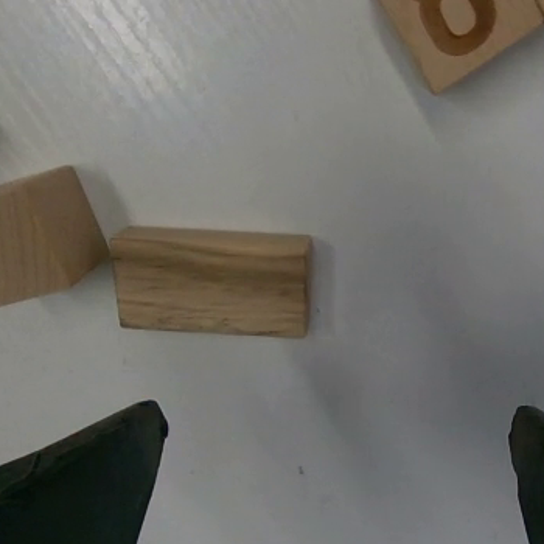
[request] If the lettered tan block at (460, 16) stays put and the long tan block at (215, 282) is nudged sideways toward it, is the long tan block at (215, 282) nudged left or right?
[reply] Right.
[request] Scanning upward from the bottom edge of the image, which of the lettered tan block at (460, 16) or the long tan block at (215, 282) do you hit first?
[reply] The long tan block.
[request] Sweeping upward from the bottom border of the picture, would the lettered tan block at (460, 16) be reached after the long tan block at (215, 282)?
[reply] Yes.
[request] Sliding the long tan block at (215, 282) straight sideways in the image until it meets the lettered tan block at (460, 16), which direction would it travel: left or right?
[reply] Right.
